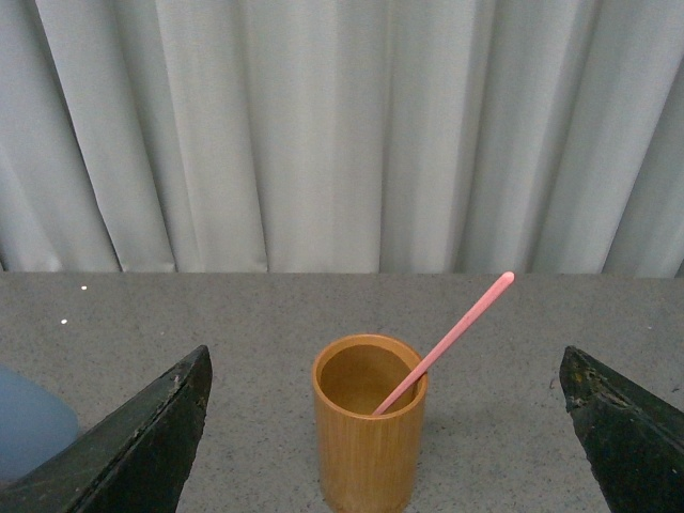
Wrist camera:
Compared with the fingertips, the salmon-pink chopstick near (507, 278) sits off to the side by 7.1cm right.
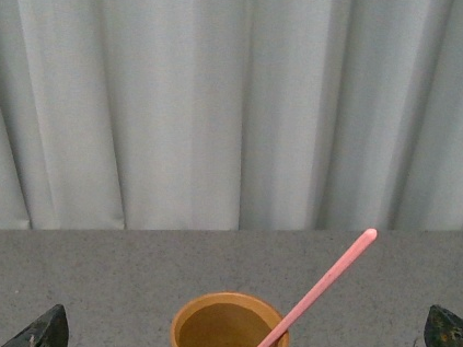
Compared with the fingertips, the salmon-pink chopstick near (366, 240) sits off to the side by 6.9cm right.
